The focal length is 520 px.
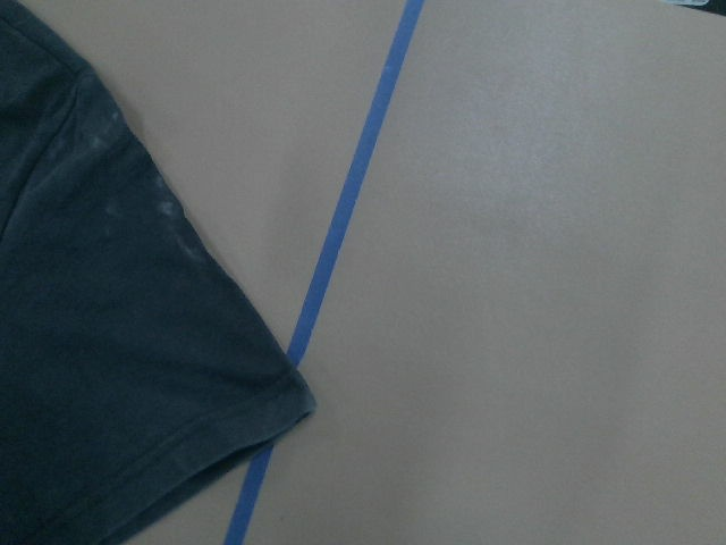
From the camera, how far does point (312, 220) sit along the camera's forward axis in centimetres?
30.3

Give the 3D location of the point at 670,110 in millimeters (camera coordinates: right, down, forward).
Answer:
(174, -91, 297)

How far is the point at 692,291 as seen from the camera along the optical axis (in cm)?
28.2

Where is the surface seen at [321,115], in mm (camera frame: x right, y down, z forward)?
(-25, -93, 312)

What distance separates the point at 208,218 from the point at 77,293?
8.6 centimetres

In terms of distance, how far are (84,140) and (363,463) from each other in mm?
245

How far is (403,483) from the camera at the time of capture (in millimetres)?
277

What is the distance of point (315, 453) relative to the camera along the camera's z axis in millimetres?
283

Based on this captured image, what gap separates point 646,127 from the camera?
297mm

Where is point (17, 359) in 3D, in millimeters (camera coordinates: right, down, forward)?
(-198, 51, 298)

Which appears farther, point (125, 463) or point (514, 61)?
point (514, 61)

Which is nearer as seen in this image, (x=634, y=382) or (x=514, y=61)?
(x=634, y=382)

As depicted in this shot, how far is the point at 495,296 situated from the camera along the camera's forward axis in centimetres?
28.8

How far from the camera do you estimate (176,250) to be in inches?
11.97

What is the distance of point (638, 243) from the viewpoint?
28.7 cm

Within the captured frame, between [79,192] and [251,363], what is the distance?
0.471ft

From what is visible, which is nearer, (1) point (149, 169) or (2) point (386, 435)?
(2) point (386, 435)

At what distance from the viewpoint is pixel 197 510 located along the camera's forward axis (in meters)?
0.28

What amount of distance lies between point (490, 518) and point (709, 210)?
0.670 ft

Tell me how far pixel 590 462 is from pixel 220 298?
21.8 cm

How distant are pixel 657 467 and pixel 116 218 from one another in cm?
32.7
